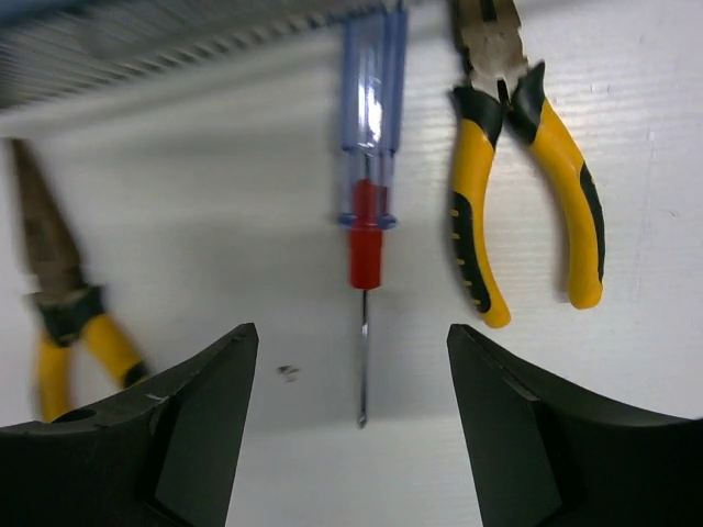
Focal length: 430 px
How should the gripper move laterally to back off from the pliers seen at (503,88): to the right or to the left?

left

In terms of the image's left and right, which way does the screwdriver seen at (375,35) go to reach the pliers seen at (503,88)?

right

